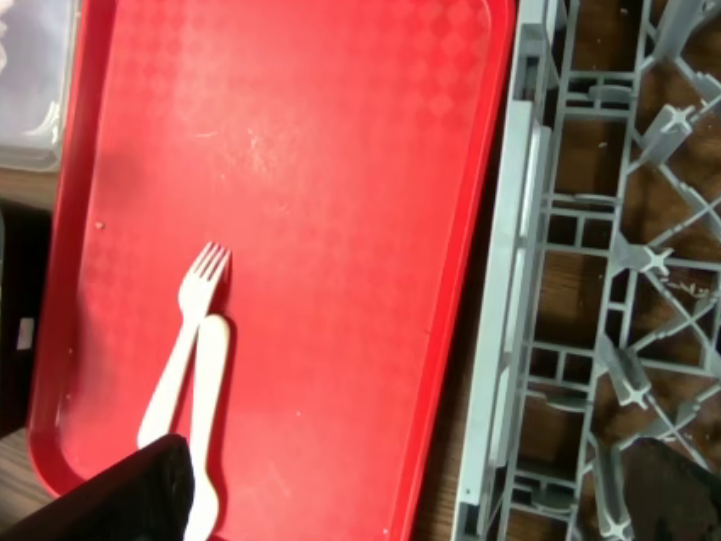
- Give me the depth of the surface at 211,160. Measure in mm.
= 374
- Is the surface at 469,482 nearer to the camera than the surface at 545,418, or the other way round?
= surface at 469,482
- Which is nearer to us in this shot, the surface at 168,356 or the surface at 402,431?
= surface at 402,431
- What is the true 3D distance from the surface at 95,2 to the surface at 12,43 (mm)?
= 88
